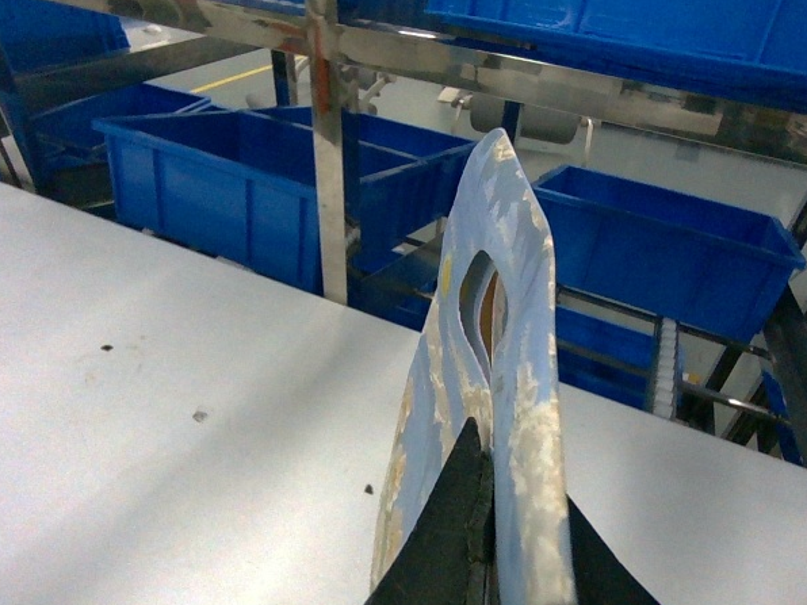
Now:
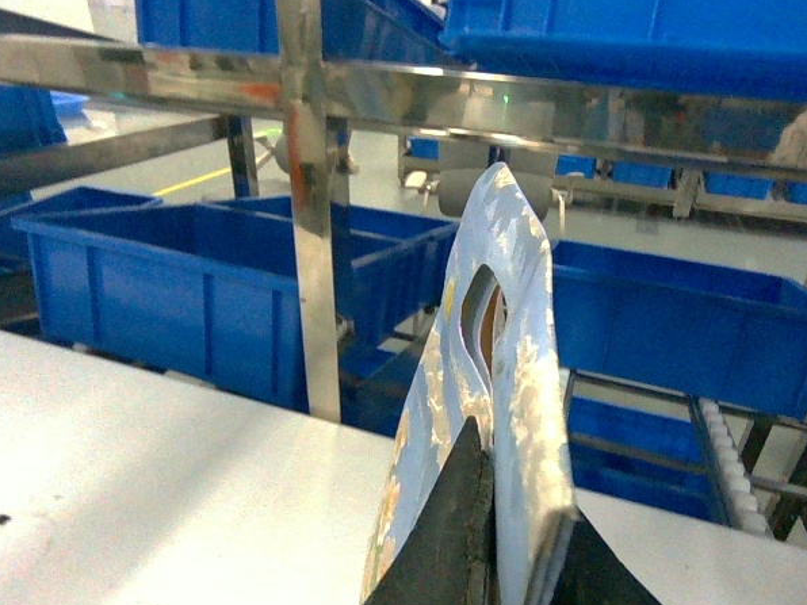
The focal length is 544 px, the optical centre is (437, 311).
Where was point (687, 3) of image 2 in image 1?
[603, 4]
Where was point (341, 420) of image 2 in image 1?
[348, 304]
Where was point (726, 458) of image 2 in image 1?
[663, 364]
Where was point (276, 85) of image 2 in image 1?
[303, 37]
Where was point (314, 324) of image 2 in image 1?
[329, 227]
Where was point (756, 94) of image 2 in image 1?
[657, 75]
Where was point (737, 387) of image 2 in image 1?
[695, 310]
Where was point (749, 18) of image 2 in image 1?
[646, 20]
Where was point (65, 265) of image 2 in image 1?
[135, 164]
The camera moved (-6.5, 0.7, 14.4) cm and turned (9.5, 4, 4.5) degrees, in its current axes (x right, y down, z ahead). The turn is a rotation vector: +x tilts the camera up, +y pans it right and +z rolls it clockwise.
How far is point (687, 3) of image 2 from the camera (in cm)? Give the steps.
Match in image 1: (603, 4)
Lens distortion: small
Without the rotation = (603, 4) rotated by (-9.5, -4, -4.5) degrees = (533, 108)
Shift in x = 533 - 687 = -154 px
Pixels from centre = 533 - 437 = 96 px
Depth = (focal length * move right - pixels from centre * move ahead) / shift = (544 * (-6.5) - 96 * 14.4) / (-154) = (-3536 - 1382.4) / (-154) = -4918.4 / (-154) = 31.9 cm
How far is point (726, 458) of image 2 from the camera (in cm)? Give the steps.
Match in image 1: (663, 364)
Lens distortion: small
Without the rotation = (663, 364) rotated by (-9.5, -4, -4.5) degrees = (632, 438)
Shift in x = 632 - 726 = -94 px
Pixels from centre = 632 - 437 = 195 px
Depth = (focal length * move right - pixels from centre * move ahead) / shift = (544 * (-6.5) - 195 * 14.4) / (-94) = (-3536 - 2808) / (-94) = -6344 / (-94) = 67.5 cm
